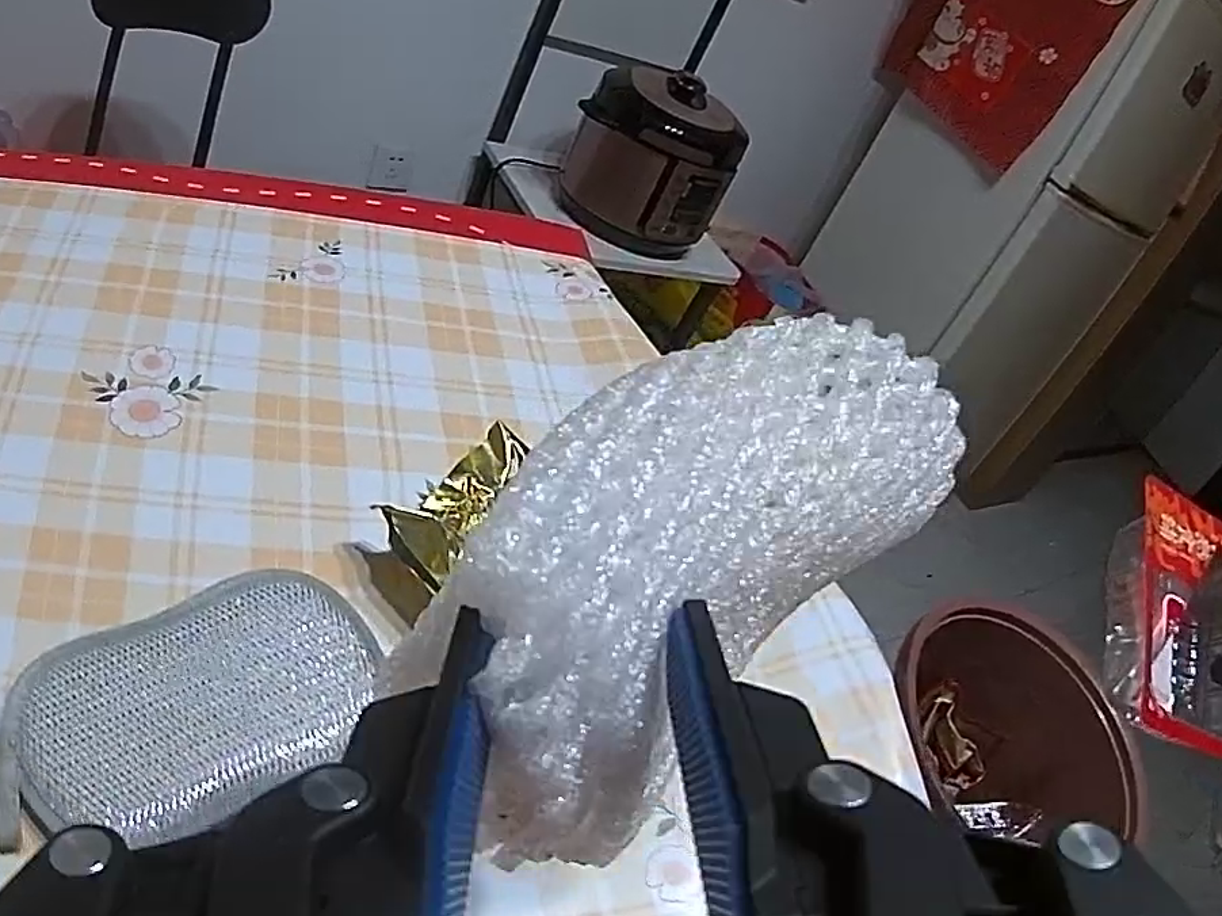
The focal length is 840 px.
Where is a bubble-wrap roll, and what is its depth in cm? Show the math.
Location: (749, 466)
Endpoints: (539, 444), (758, 647)
Span in the image = sqrt((758 - 539)^2 + (647 - 444)^2) = 299 px
Real span: about 5.2 cm
Distance = focal length * real span / span in the image = 840 * 5.2 / 299 = 14.6 cm
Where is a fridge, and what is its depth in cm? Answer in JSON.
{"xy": [989, 270], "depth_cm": 145.4}
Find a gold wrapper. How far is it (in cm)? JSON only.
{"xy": [426, 533], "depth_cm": 36.0}
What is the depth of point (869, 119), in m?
1.837
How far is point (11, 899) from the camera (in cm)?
5.3
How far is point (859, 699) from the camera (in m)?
0.380
